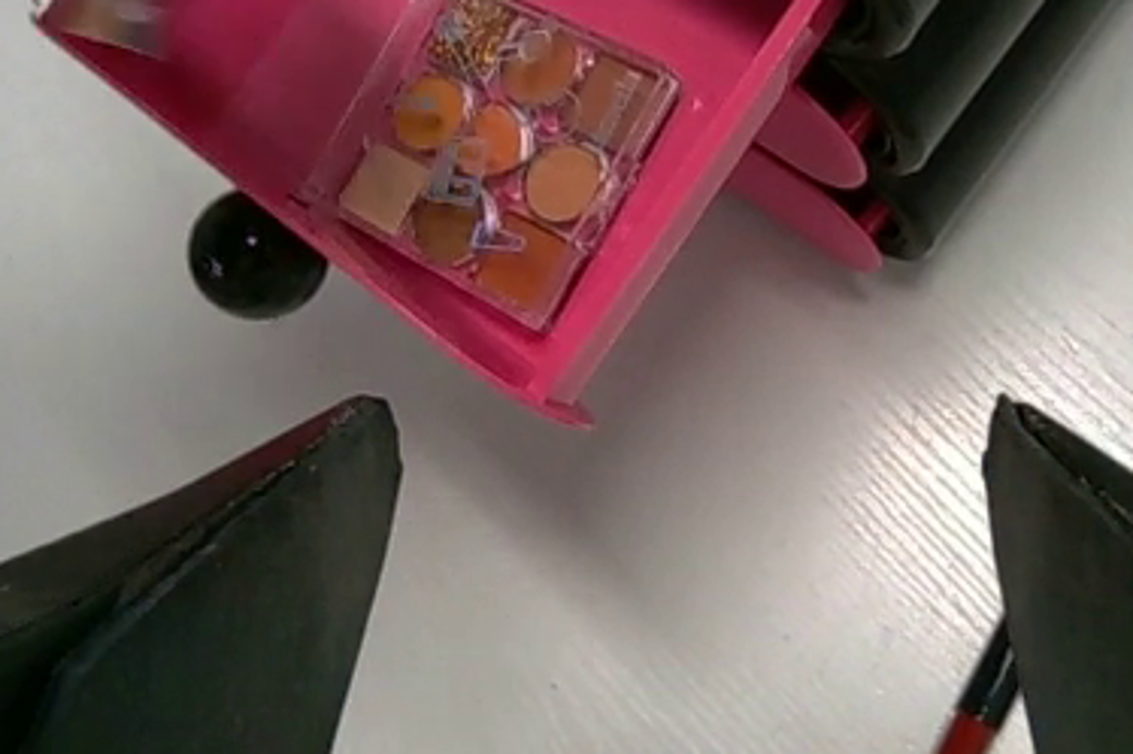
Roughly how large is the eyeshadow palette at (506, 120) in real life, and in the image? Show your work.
Actual size ~ 6.5 cm
Edges: (426, 266), (561, 22)
Apparent size = sqrt((561 - 426)**2 + (266 - 22)**2) = 279 px
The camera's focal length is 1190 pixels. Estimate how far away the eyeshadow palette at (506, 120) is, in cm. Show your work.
Depth = focal length * actual size / apparent size = 1190 * 6.5 / 279 = 27.7 cm
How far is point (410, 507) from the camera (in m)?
0.383
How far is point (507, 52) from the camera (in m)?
0.279
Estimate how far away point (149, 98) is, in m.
0.301
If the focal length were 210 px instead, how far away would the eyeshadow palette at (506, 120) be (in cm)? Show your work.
Depth = focal length * actual size / apparent size = 210 * 6.5 / 279 = 4.9 cm
